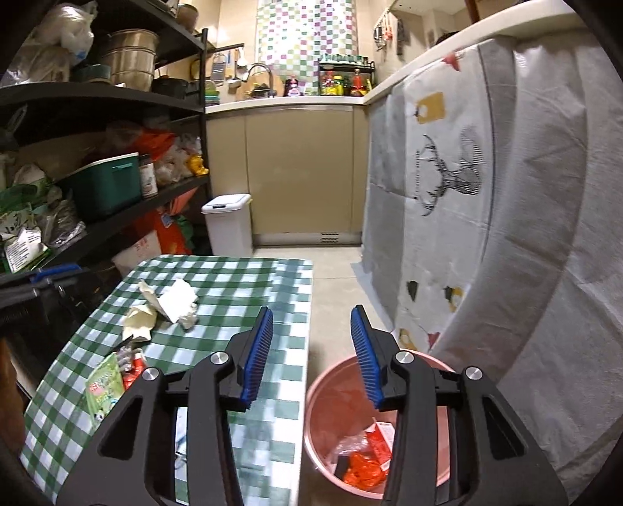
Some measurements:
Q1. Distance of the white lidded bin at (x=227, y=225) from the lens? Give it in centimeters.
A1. 103.8

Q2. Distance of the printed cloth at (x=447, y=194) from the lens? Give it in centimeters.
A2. 40.8

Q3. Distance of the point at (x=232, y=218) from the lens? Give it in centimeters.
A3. 102.3

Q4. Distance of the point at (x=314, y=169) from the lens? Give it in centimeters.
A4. 117.8

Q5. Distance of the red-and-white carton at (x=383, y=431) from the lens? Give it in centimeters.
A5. 36.9

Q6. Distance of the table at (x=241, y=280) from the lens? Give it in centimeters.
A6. 50.4

